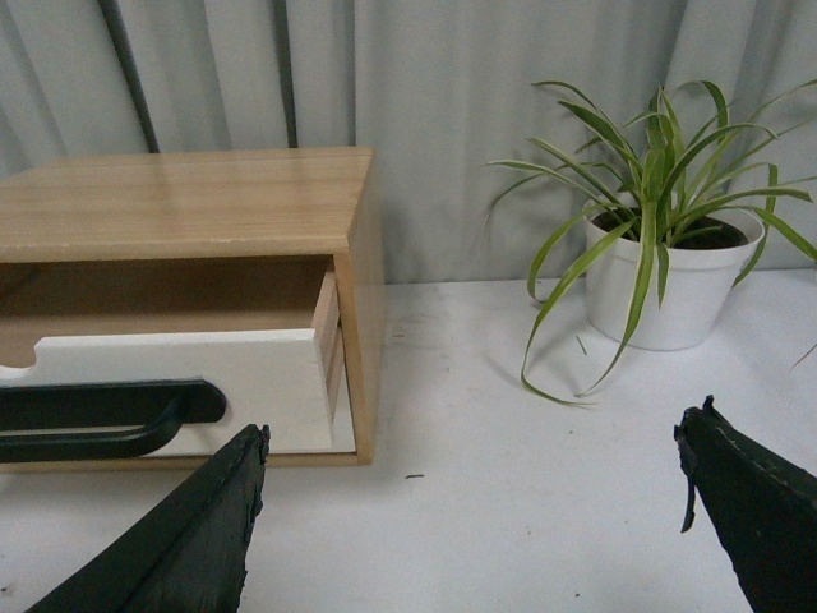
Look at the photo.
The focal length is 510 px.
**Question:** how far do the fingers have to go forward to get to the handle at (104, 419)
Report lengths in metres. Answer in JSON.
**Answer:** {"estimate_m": 0.131}

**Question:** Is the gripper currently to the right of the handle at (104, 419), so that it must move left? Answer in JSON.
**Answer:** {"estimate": true}

